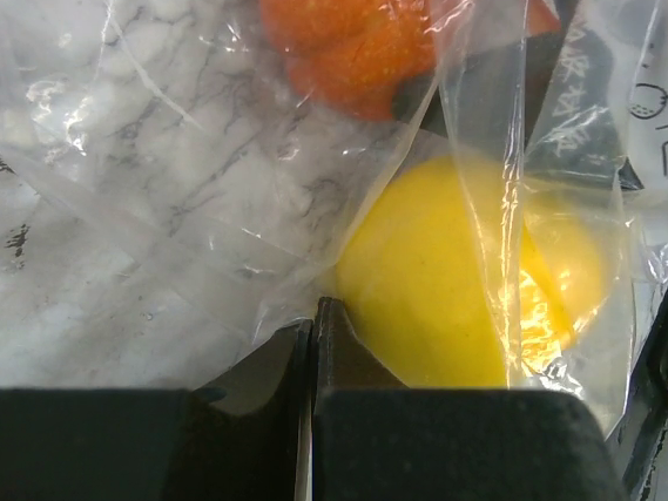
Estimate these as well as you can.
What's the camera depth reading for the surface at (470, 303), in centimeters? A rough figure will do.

About 13 cm from the camera.

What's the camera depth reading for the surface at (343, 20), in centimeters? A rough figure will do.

About 14 cm from the camera.

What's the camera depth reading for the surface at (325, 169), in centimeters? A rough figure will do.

About 17 cm from the camera.

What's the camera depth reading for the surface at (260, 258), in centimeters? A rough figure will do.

About 15 cm from the camera.

